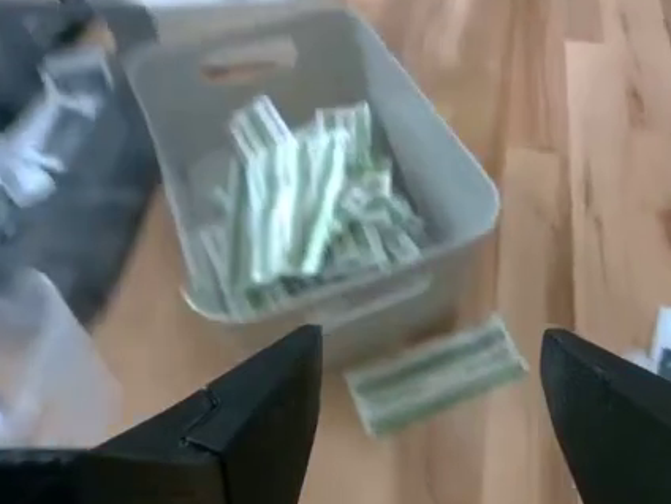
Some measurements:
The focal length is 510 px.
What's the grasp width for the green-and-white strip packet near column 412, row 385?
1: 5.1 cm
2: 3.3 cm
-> 2
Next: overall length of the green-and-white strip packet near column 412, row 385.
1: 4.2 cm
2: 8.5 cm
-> 2
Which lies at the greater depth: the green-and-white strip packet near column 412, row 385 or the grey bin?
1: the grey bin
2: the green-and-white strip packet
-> 1
